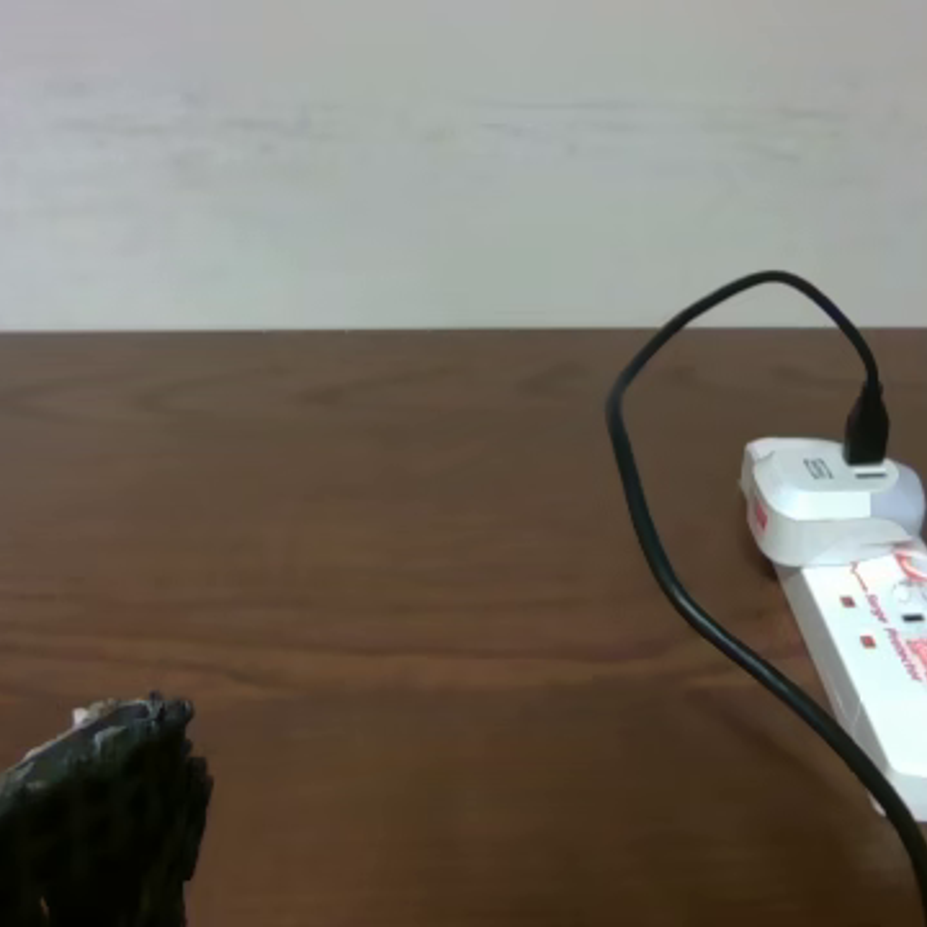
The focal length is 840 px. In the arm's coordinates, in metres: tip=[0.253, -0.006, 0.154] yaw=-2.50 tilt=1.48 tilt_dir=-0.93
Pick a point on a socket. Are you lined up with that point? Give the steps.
Socket: at (899, 663)
Where the gripper would land if lowered straight down: below the picture
Gap right in the picture ≈ 0.114 m
Gap up in the picture ≈ 0.161 m
Picture right, in the arm's axes = (cos(yaw), sin(yaw)) = (cos(-2.50), sin(-2.50)) = (-0.801, -0.598)
Picture up, in the arm's axes = (-sin(yaw), cos(yaw)) = (0.598, -0.801)
Move = gap right * picture right + gap up * picture up = 0.114 * (-0.801, -0.598) + 0.161 * (0.598, -0.801) = (0.005, -0.197) m
Target = tip + move = (0.253, -0.006) + (0.005, -0.197) = (0.258, -0.203) m
Distance to move = sqrt(0.005^2 + (-0.197)^2) = 0.197 m
Lined up (within 0.02 m)? 0.197 >= 0.02, so no
